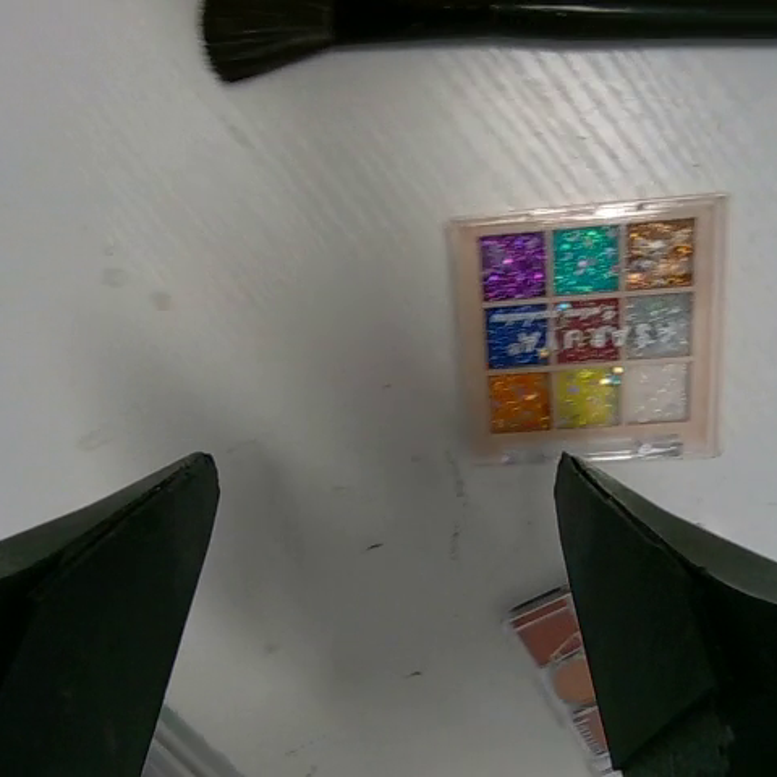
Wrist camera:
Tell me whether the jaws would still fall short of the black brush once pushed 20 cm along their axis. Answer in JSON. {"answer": false}
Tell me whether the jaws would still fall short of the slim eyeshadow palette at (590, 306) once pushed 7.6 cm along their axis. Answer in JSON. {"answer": false}
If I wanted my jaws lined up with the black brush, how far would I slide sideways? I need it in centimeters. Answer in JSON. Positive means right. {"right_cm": -3.4}
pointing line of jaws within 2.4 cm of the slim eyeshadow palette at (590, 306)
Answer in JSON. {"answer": false}
